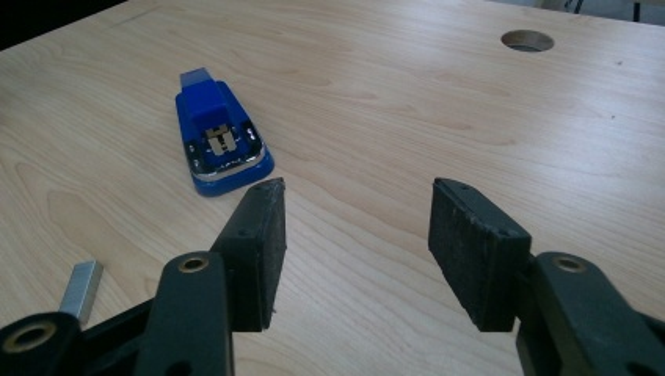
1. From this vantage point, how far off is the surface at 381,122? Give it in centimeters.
27.3 centimeters.
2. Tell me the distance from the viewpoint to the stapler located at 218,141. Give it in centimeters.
23.2 centimeters.
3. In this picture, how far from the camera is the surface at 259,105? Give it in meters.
0.304 meters.
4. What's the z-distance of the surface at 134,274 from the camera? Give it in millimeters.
200 millimeters.
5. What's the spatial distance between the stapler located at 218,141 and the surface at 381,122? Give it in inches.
5.0 inches.
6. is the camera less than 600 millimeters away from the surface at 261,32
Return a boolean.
True
